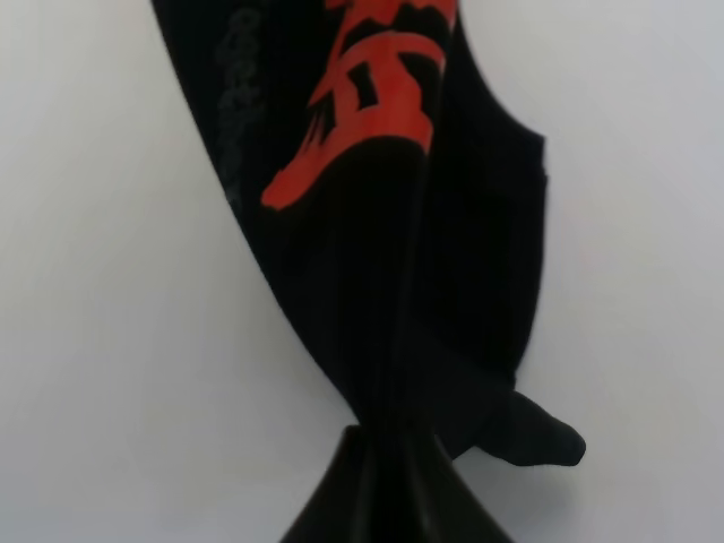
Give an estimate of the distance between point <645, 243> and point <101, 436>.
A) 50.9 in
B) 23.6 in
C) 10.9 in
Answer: C)
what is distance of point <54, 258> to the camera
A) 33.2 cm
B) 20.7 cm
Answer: A)
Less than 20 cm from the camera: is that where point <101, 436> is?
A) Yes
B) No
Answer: B)
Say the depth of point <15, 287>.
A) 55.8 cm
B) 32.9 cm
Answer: B)
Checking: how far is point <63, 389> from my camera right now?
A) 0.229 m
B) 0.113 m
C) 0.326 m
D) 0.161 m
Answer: C)
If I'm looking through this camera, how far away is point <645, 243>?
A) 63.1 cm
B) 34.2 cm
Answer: B)
